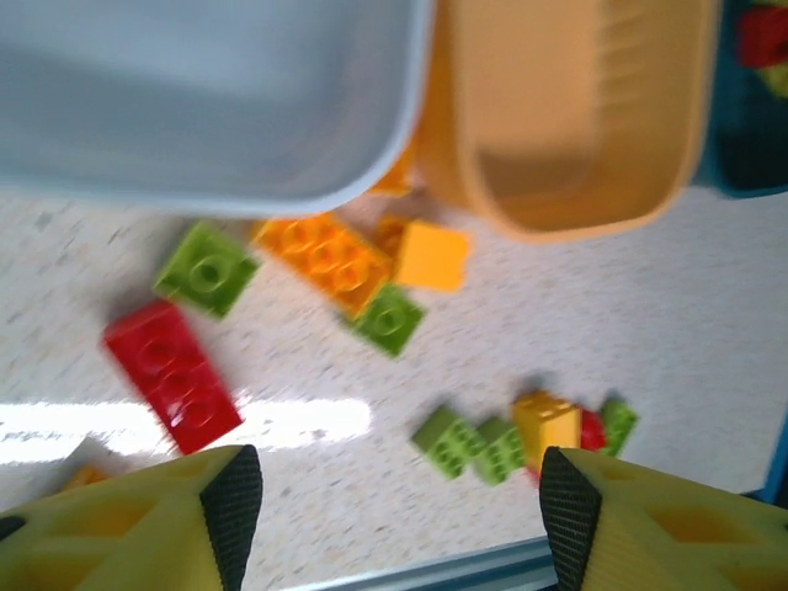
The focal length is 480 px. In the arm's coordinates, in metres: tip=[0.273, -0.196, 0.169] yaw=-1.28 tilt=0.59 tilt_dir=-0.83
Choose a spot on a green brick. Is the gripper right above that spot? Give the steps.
Green brick: pixel (206, 273)
Where the gripper would land: (231, 302)
Gap right in the picture ≈ -0.013 m
Gap up in the picture ≈ 0.017 m
Picture right, in the arm's axes = (cos(yaw), sin(yaw)) = (cos(-1.28), sin(-1.28)) = (0.287, -0.958)
Picture up, in the arm's axes = (-sin(yaw), cos(yaw)) = (0.958, 0.287)
Move = gap right × picture right + gap up × picture up = -0.013 × (0.287, -0.958) + 0.017 × (0.958, 0.287) = (0.013, 0.017) m
New position = tip + move = (0.273, -0.196) + (0.013, 0.017) = (0.286, -0.179) m
Distance to move = √(0.013² + 0.017²) = 0.021 m
Lined up (within 0.02 m)? 0.021 ≥ 0.02, so no
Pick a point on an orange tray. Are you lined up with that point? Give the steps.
Orange tray: pixel (564, 117)
Where the gripper would land: (231, 302)
Gap right in the picture ≈ 0.206 m
Gap up in the picture ≈ 0.095 m
Picture right, in the arm's axes = (cos(yaw), sin(yaw)) = (cos(-1.28), sin(-1.28)) = (0.287, -0.958)
Picture up, in the arm's axes = (-sin(yaw), cos(yaw)) = (0.958, 0.287)
Move = gap right × picture right + gap up × picture up = 0.206 × (0.287, -0.958) + 0.095 × (0.958, 0.287) = (0.150, -0.170) m
New position = tip + move = (0.273, -0.196) + (0.150, -0.170) = (0.423, -0.366) m
Distance to move = √(0.150² + (-0.170)²) = 0.227 m
Lined up (within 0.02 m)? 0.227 ≥ 0.02, so no
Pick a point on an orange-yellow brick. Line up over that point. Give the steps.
Orange-yellow brick: pixel (546, 419)
Where the gripper would land: (231, 302)
Gap right in the picture ≈ 0.185 m
Gap up in the picture ≈ -0.094 m
Picture right, in the arm's axes = (cos(yaw), sin(yaw)) = (cos(-1.28), sin(-1.28)) = (0.287, -0.958)
Picture up, in the arm's axes = (-sin(yaw), cos(yaw)) = (0.958, 0.287)
Move = gap right × picture right + gap up × picture up = 0.185 × (0.287, -0.958) + (-0.094) × (0.958, 0.287) = (-0.037, -0.204) m
New position = tip + move = (0.273, -0.196) + (-0.037, -0.204) = (0.236, -0.400) m
Distance to move = √((-0.037)² + (-0.204)²) = 0.207 m
Lined up before moving (within 0.02 m)? 0.207 ≥ 0.02, so no
